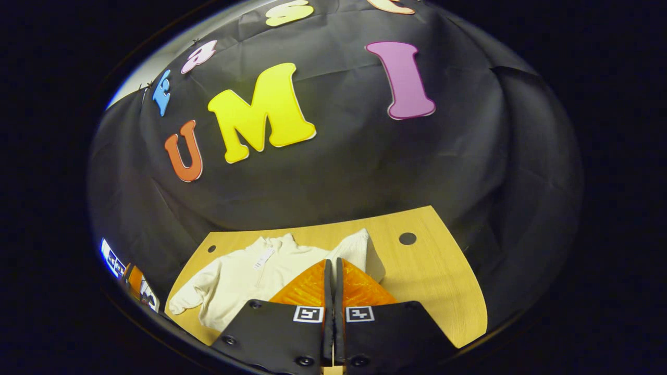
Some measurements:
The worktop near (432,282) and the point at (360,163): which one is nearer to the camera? The worktop near (432,282)
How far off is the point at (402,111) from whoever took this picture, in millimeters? ~400 millimeters
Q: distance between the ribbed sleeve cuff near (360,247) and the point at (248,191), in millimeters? ~575 millimeters
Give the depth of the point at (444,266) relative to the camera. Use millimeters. ~324 millimeters
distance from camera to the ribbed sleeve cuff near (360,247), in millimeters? ~157 millimeters
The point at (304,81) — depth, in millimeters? ~379 millimeters
